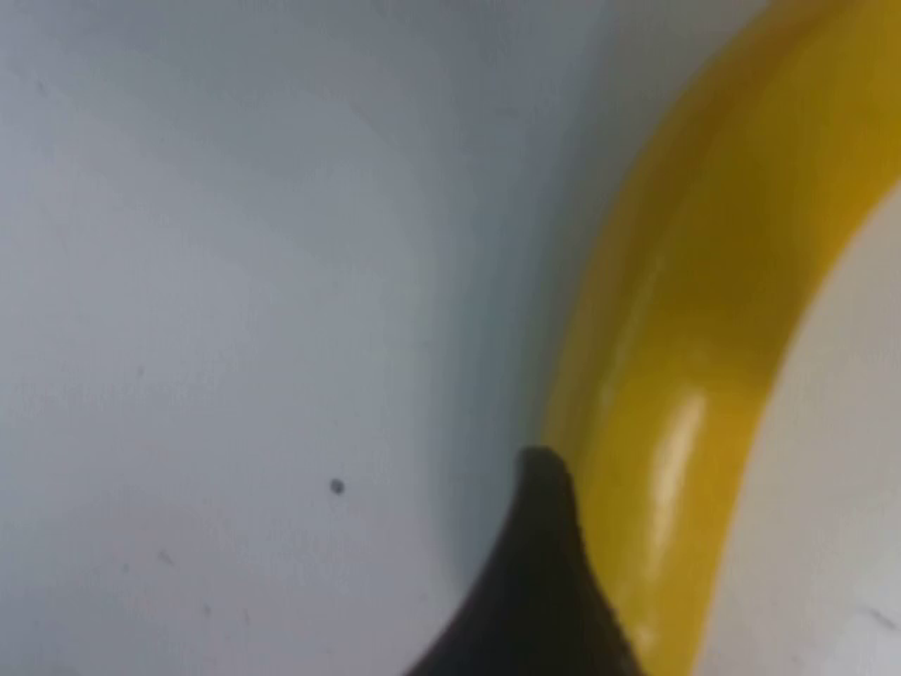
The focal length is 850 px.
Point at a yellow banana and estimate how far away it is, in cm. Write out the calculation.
Pixel: (752, 186)
Edge pixels: (591, 259), (786, 342)
Size in pixels = √((786 − 591)² + (342 − 259)²) = 212 px
True size ≈ 3.7 cm
Depth = focal length × true size ÷ size in pixels = 850 × 3.7 ÷ 212 = 14.8 cm
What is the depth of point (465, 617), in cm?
8.1
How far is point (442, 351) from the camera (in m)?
0.196
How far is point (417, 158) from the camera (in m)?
0.191
